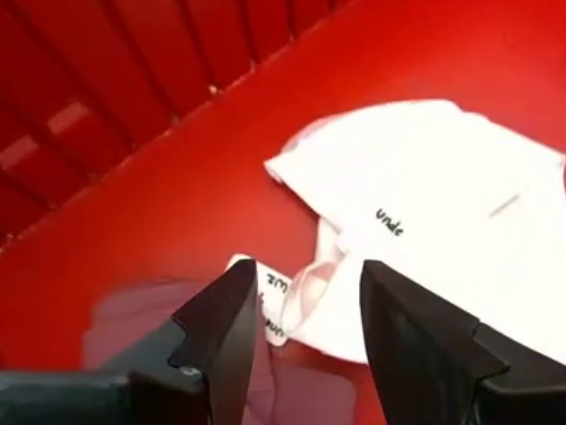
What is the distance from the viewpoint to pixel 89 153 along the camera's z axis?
255 mm

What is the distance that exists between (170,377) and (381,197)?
0.660 ft

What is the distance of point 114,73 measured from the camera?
0.22 meters

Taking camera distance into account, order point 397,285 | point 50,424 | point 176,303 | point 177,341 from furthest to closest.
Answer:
point 176,303, point 397,285, point 177,341, point 50,424

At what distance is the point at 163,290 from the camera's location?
238mm

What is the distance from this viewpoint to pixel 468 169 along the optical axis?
248 mm

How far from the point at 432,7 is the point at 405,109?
0.331 feet

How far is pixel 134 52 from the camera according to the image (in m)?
0.22

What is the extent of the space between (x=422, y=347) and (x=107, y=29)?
0.634ft

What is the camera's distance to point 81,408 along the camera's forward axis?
3.5cm

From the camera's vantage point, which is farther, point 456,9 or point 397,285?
point 456,9

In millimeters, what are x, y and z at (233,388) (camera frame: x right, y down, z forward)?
(-8, 30, 78)

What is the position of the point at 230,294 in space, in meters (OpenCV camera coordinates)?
(-0.010, 0.015, 0.085)

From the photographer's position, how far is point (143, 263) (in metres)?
0.26

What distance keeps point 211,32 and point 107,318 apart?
16.2 centimetres

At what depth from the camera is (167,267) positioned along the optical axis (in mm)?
258

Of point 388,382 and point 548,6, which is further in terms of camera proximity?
point 548,6

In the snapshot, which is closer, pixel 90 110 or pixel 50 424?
pixel 50 424

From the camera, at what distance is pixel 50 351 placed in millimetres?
244

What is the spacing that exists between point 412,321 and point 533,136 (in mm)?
245

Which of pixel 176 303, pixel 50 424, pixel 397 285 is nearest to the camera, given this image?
pixel 50 424

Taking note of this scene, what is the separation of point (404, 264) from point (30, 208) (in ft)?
0.69

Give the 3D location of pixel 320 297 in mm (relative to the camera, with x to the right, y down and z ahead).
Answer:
(18, 41, 226)
